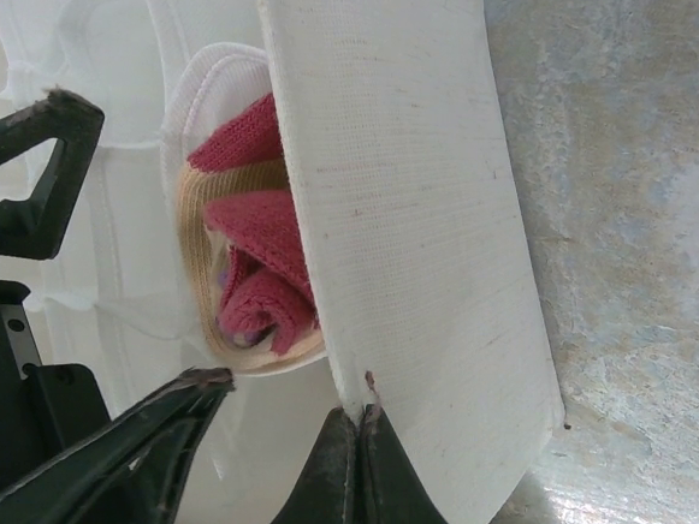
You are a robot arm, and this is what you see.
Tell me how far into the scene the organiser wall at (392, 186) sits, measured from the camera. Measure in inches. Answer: approximately 4.3 in
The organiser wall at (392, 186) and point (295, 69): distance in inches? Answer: approximately 1.3 in
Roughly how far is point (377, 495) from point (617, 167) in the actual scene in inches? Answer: approximately 5.1 in
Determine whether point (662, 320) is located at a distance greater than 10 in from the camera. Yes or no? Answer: no
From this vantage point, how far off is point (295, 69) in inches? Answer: approximately 3.6 in
